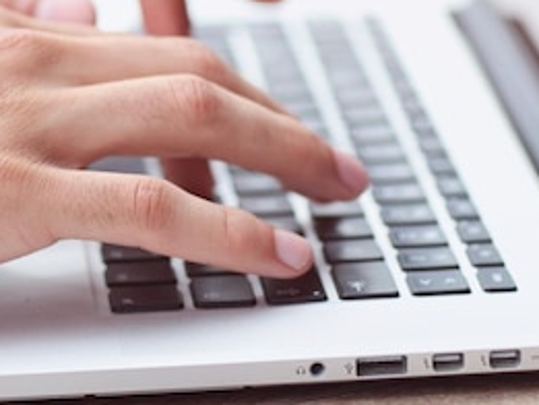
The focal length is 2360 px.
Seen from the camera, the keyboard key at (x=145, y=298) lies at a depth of 67 centimeters.
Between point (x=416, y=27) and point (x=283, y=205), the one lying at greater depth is point (x=416, y=27).
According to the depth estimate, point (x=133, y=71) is 73 centimeters from the camera.
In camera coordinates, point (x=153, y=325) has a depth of 66 centimeters.
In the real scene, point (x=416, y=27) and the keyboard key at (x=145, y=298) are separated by 23 centimeters, point to point.
